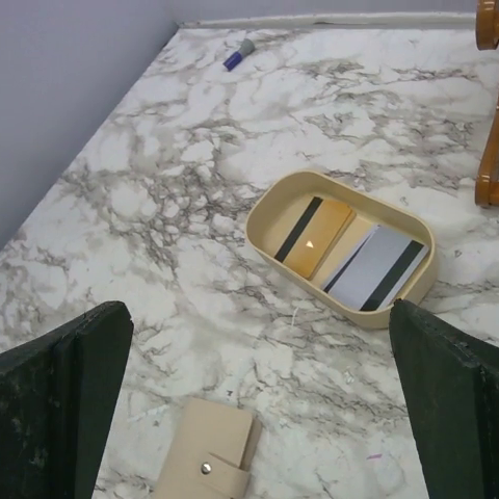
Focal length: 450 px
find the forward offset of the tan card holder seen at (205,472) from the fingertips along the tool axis 1.9 cm
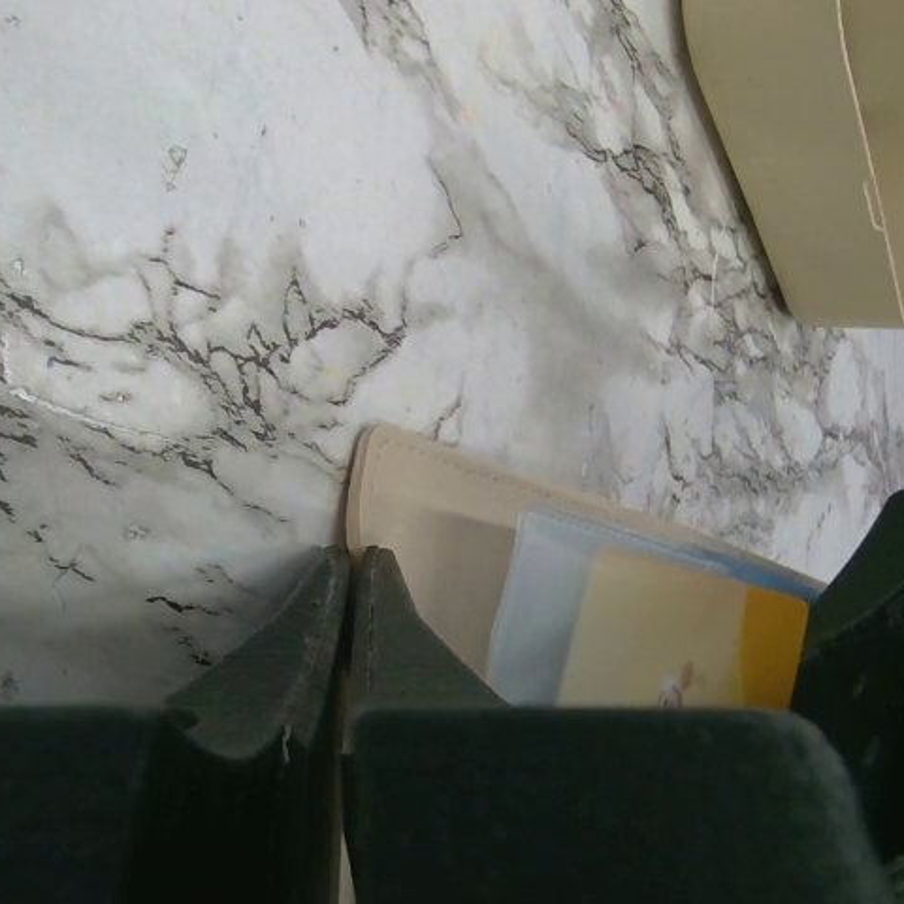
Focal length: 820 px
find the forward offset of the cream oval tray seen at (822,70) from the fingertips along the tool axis 13.4 cm
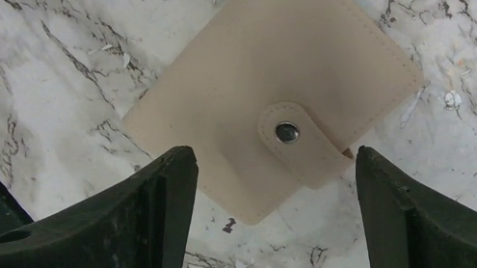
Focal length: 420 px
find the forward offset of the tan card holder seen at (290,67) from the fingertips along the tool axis 3.3 cm
